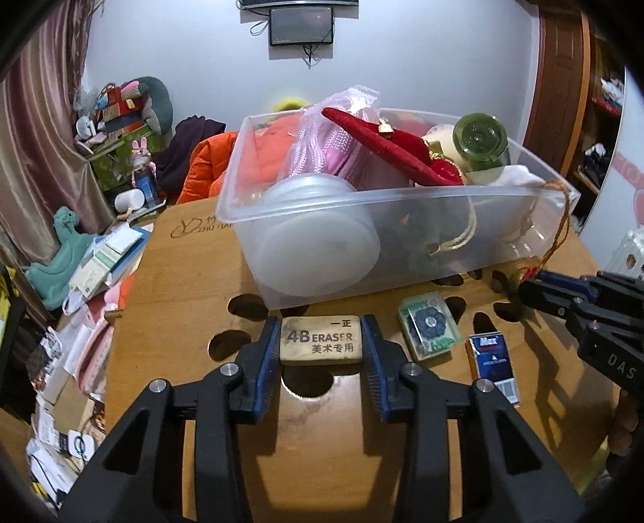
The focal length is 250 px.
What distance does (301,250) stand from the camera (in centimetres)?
10.8

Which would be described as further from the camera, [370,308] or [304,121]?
[304,121]

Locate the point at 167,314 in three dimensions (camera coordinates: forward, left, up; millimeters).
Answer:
(139, 103, -36)

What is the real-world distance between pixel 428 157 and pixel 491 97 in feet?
7.533

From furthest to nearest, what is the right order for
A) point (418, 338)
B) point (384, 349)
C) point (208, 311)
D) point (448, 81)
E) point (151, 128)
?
point (448, 81) → point (151, 128) → point (208, 311) → point (418, 338) → point (384, 349)

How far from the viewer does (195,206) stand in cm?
22.0

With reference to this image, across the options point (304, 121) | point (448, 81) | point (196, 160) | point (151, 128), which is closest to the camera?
point (304, 121)

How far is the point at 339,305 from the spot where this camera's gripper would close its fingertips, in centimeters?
2.0

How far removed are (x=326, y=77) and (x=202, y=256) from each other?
5.579 feet

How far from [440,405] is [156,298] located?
0.583 ft

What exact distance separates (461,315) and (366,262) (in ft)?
0.250

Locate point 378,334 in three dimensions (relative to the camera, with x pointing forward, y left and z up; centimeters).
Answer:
(9.8, -2.3, -3.1)

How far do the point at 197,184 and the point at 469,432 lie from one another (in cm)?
44.9

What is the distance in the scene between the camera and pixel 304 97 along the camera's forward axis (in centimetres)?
142.9

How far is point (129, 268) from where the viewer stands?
499mm

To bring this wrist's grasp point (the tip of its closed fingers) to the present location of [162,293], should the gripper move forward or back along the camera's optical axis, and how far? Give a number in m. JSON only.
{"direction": "forward", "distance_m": 0.020}

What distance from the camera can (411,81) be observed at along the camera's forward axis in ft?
4.494

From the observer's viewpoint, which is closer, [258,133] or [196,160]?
[258,133]

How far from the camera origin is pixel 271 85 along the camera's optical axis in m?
1.334

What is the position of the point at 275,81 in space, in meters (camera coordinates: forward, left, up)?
(1.318, 0.315, 1.192)

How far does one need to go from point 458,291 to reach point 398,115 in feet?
0.575

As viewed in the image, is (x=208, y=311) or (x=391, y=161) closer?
(x=391, y=161)

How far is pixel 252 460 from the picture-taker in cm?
8.4

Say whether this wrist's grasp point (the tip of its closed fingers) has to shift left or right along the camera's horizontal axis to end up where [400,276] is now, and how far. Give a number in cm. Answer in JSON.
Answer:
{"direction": "right", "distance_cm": 4.7}

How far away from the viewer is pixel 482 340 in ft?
0.381

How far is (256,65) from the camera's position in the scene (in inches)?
47.79

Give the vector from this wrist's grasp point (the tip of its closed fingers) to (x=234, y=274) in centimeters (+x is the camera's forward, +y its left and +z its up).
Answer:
(3.1, 5.9, 2.5)
